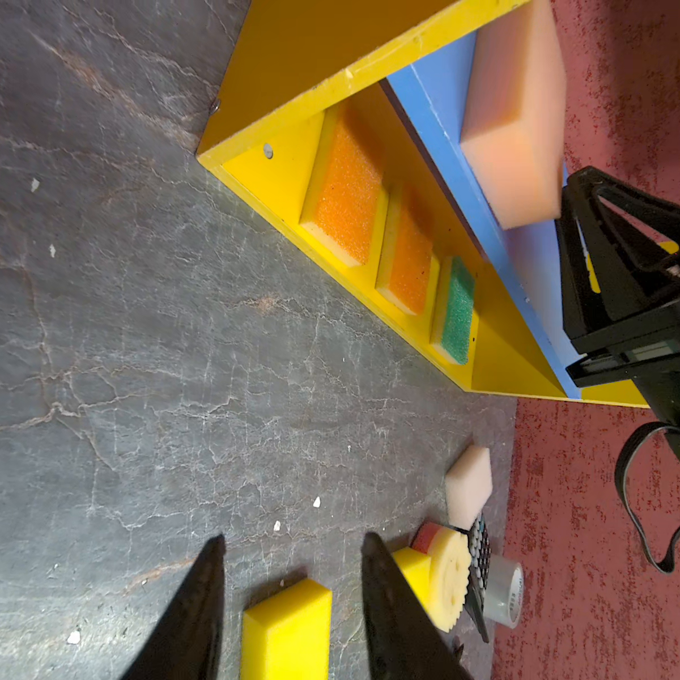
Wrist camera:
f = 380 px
- Rotate the picture so its left edge becomes the top. Is the green-topped sponge @ 450,338 now below or above the orange sponge @ 344,196?
= below
- Would the green-topped sponge @ 450,338 have to move rightward in the picture to reach its centre?
= no
